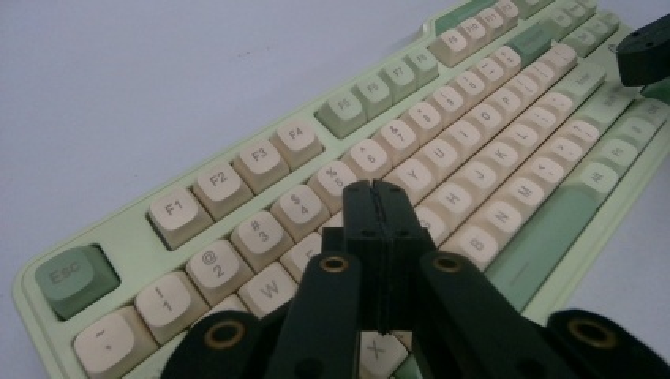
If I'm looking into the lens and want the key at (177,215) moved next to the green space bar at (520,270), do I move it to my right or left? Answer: left
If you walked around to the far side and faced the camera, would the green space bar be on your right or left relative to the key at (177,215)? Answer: left
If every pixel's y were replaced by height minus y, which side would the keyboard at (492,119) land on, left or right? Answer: right
